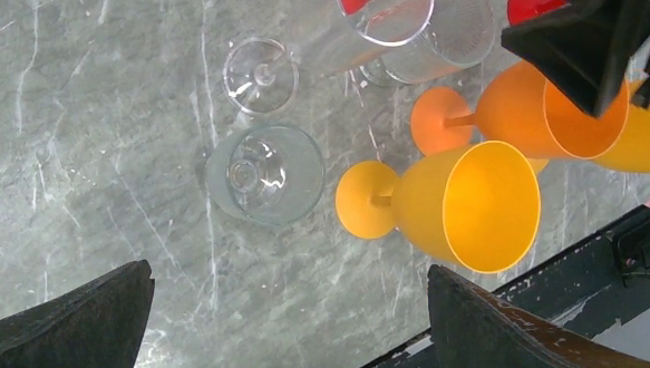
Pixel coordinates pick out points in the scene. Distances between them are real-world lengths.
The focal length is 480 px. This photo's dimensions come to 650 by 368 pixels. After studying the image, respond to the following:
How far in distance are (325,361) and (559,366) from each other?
1.316 ft

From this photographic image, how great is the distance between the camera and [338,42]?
24.3 centimetres

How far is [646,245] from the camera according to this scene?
60.9 centimetres

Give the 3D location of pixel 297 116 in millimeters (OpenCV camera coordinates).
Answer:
(-25, -60, 437)

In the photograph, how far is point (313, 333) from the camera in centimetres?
44.3

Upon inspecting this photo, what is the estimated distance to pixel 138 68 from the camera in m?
0.38

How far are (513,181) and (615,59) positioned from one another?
112 mm

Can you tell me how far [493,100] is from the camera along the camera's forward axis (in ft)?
1.27

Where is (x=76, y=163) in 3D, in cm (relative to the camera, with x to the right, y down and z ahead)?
(-19.2, -1.6, 36.4)

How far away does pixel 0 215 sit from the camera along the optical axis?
343 mm

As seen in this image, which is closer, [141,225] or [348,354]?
[141,225]

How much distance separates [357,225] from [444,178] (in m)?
0.17

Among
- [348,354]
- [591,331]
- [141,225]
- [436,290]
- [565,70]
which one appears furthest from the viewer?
[591,331]

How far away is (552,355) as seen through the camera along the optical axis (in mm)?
79

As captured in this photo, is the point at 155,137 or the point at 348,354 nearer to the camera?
the point at 155,137

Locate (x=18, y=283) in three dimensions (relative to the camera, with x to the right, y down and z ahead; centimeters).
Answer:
(-23.1, 7.5, 34.7)

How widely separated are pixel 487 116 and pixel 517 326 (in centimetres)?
32.5

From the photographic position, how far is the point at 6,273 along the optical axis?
0.34 m

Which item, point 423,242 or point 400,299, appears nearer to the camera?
point 423,242

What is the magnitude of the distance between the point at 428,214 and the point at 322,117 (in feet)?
0.56

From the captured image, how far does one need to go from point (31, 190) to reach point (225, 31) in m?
0.20

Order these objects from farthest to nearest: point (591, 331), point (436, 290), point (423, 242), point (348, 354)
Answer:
point (591, 331)
point (348, 354)
point (423, 242)
point (436, 290)

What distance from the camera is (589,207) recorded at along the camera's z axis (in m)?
0.58
